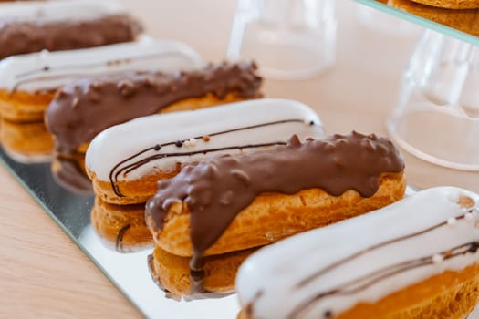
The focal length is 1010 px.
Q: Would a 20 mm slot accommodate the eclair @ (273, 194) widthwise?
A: Nope.
